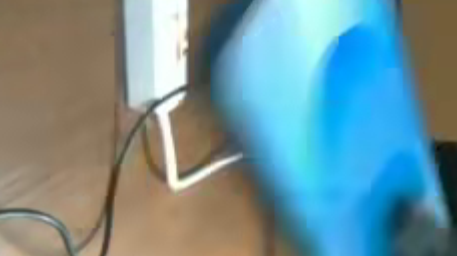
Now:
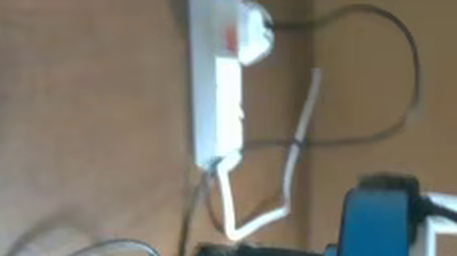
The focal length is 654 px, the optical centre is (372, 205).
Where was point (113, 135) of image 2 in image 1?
[5, 69]
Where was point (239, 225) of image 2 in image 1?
[184, 173]
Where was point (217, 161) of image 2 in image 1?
[155, 101]
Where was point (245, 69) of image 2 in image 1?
out of view
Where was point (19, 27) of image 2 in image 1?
out of view
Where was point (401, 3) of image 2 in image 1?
out of view
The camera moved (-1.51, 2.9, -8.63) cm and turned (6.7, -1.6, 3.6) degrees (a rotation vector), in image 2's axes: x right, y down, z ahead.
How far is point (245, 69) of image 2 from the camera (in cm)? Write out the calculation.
Match in image 1: out of view, so can't triangulate
Depth: about 69.7 cm
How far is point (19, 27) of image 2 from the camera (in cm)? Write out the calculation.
Match in image 1: out of view, so can't triangulate
Depth: about 35.3 cm
